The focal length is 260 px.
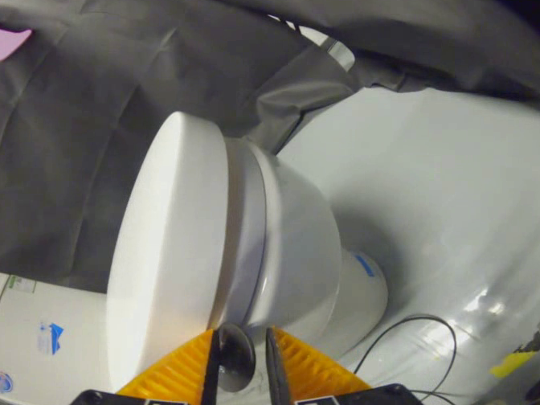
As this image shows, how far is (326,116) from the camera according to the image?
36.08 inches

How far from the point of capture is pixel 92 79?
2.021ft

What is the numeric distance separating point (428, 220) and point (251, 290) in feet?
1.43

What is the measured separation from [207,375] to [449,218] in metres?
0.50

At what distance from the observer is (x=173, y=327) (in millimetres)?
140

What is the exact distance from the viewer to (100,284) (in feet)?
3.24

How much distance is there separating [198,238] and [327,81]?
0.90 meters

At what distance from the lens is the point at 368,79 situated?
0.75 meters

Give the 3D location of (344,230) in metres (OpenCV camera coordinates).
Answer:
(0.186, 0.075, 0.624)

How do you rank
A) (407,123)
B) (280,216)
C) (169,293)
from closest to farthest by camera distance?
(169,293), (280,216), (407,123)

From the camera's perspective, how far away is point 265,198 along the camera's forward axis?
20.0cm

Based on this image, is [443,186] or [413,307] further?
[443,186]

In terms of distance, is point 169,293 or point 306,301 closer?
point 169,293

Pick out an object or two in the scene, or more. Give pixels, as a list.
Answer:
- glossy white floor [470,202]
- thin black cable [455,348]
- tank [35,338]
- small dark round knob [234,355]

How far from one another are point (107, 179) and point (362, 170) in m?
0.86

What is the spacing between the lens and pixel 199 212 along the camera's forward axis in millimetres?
159

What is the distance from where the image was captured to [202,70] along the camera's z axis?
766 millimetres

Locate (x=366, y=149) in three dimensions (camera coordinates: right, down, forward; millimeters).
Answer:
(273, -176, 679)
